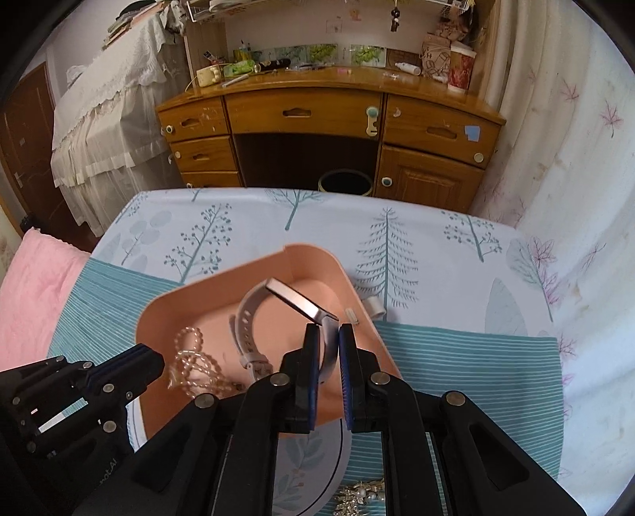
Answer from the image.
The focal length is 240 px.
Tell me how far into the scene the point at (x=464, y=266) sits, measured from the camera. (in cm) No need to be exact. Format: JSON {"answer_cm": 23}
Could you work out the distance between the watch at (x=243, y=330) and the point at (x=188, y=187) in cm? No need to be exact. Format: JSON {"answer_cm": 105}
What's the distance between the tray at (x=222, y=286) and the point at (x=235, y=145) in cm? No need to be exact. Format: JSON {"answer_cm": 75}
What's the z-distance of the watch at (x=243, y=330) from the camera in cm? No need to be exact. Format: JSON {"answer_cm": 14}
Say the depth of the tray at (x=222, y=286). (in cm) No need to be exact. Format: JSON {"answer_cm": 19}
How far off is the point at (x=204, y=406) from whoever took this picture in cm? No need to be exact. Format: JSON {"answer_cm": 6}
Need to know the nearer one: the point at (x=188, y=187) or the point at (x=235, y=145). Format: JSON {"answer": "point at (x=235, y=145)"}
